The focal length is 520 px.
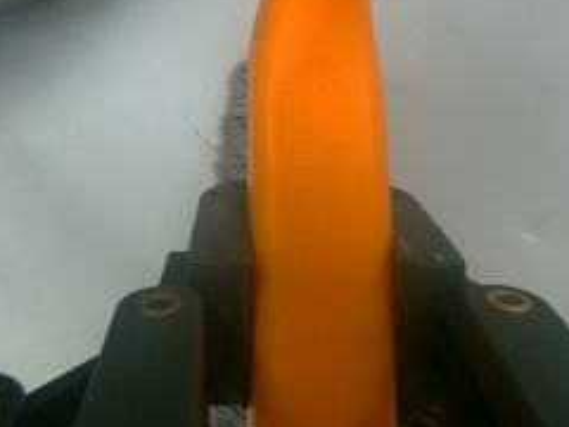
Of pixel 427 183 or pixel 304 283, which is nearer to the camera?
pixel 304 283

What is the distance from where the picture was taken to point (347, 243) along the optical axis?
0.224ft

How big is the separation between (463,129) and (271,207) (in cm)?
8.1

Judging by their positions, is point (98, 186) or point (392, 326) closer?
point (392, 326)

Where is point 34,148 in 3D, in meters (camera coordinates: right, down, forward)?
(-0.082, -0.021, 0.166)

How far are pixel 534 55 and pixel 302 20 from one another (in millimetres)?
84

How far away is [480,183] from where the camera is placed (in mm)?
129

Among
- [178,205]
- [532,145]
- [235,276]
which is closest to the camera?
[235,276]

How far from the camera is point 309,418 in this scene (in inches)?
2.69

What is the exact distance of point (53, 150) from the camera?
6.45 inches

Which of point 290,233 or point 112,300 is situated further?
point 112,300

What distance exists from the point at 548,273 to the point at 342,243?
7.8 cm

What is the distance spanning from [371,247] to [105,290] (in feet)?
0.35

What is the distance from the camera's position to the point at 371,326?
0.07 m

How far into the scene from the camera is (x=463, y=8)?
0.14m

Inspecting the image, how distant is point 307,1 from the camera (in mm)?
71

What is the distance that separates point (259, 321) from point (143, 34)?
12.2 cm

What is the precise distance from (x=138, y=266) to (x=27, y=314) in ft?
0.14

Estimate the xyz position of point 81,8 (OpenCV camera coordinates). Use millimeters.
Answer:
(-66, -67, 167)

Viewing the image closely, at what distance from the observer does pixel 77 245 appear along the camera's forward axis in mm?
157

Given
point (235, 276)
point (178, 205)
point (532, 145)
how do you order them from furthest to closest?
point (178, 205), point (532, 145), point (235, 276)

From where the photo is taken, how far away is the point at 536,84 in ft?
0.42

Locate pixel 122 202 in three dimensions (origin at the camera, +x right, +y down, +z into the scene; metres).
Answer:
(-0.049, -0.003, 0.155)
